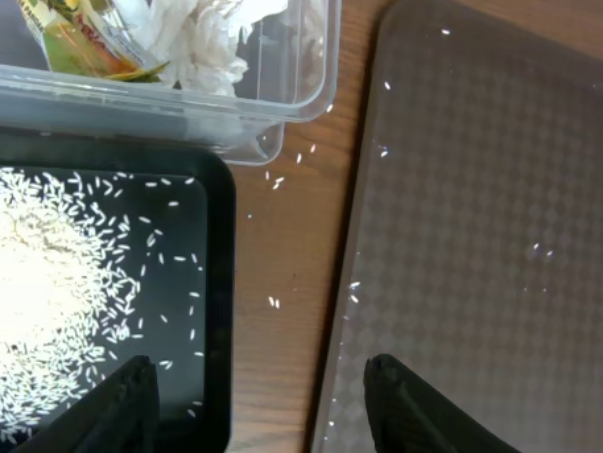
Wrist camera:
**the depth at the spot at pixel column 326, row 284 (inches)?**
The spot at pixel column 326, row 284 sits about 12 in away.

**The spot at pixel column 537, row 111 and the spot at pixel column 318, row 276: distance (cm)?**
I'd say 25 cm.

